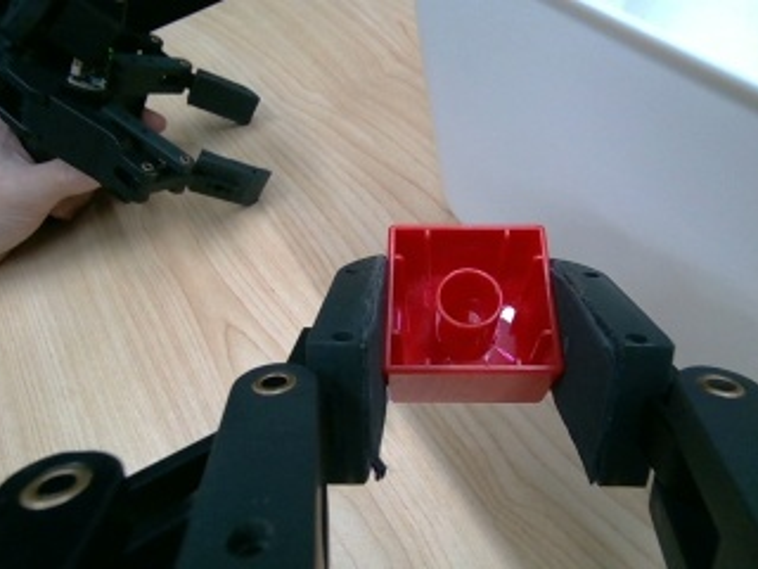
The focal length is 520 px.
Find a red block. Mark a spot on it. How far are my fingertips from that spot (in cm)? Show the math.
Where the fingertips would meet: at (465, 314), depth ≈ 11.2 cm
Red block: at (472, 349), depth ≈ 10.3 cm
Ahead = object depth - fingertip depth = 10.3 - 11.2 = -0.9 cm
Right of the fingertips ≈ 0.1 cm
Down from the fingertips ≈ 0.6 cm
Total distance = √(ahead² + right² + down²) = √((-0.9)² + 0.1² + 0.6²) = 1.1 cm
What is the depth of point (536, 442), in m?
0.204
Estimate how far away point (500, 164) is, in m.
0.189
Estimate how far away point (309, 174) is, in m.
0.312
